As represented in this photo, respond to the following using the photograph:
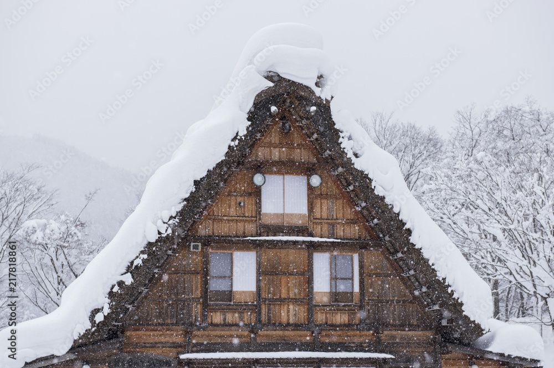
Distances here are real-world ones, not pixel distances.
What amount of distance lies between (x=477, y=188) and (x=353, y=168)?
926cm

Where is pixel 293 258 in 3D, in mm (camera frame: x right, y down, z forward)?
(341, 1555, 9445)

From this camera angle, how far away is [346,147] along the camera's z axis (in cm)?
896

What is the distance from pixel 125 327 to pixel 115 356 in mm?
552

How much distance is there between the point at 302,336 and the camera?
9234 millimetres

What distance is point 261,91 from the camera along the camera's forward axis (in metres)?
8.99

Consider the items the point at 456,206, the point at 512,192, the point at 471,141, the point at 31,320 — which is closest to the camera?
the point at 31,320

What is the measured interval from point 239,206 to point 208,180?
1.23 metres

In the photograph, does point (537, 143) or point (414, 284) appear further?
point (537, 143)

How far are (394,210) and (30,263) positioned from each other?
19.2 m

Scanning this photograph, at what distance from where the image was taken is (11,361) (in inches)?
280

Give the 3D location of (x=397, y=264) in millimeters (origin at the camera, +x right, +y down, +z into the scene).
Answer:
(2520, 1674, 9461)

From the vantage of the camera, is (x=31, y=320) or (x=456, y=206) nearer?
(x=31, y=320)

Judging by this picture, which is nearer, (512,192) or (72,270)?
(512,192)

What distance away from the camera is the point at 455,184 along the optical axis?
1620cm

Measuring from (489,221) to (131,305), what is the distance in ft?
39.7

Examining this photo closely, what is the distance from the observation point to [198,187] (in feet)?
27.5

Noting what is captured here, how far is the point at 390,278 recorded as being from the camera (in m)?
9.58

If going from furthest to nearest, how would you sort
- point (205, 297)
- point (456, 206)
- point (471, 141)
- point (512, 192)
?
1. point (471, 141)
2. point (456, 206)
3. point (512, 192)
4. point (205, 297)

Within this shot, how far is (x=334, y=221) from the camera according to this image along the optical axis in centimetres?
961

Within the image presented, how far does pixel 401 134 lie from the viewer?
23.4 metres

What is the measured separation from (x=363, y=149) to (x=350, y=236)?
187 centimetres

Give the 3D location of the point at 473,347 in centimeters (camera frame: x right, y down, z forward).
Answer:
(394, 327, 908)
